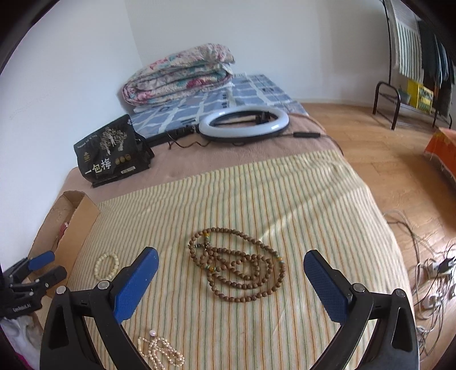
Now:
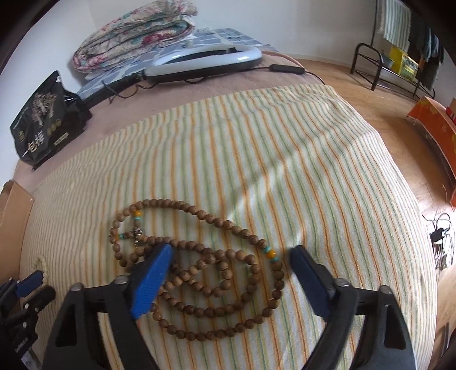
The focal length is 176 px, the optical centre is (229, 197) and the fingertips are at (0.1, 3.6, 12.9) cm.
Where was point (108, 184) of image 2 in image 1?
[184, 215]
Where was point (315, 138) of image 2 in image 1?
[314, 196]
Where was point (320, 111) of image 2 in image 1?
[322, 174]
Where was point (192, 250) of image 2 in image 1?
[238, 255]
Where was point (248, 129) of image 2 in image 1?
[274, 190]
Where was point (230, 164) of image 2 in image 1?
[262, 211]
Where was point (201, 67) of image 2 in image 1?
[244, 135]
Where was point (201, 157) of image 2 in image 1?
[246, 206]
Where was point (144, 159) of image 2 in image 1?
[210, 202]
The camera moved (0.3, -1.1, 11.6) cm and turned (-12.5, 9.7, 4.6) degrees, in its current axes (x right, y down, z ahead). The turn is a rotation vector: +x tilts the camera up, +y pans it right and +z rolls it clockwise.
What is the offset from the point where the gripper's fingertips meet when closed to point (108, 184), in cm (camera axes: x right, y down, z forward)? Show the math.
Match in image 1: (184, 215)
Lens distortion: too large to triangulate
Estimated depth ≈ 15.1 cm
Right of the camera ≈ -12.5 cm
Down from the camera ≈ -1.3 cm
Offset = (right, down, depth) − fingertips = (-12.5, -1.3, 15.1) − (0.1, 3.6, 12.9) = (-12.6, -4.9, 2.2) cm
If I closed now, would that point be between the fingertips? no
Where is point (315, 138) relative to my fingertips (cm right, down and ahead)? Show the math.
Match in image 1: (314, 196)
Lens distortion: significant, but it mostly cancels in the depth
Without the rotation = (314, 196) rotated by (12.5, -9.7, -4.6) degrees = (280, 153)
Parallax in x = 280 − 315 = -35 px
Pixels from centre = 280 − 229 = 51 px
Depth = (focal length × move right − pixels from centre × move ahead) ÷ parallax = (176 × 0.3 − 51 × 11.6) ÷ (-35) = (52.8 − 591.6) ÷ (-35) = -538.8 ÷ (-35) = 15.4 cm
Right of the camera ≈ 8.7 cm
Down from the camera ≈ -6.0 cm
Offset = (right, down, depth) − fingertips = (8.7, -6.0, 15.4) − (0.1, 3.6, 12.9) = (8.6, -9.6, 2.5) cm
If I closed now, would that point be between the fingertips? no
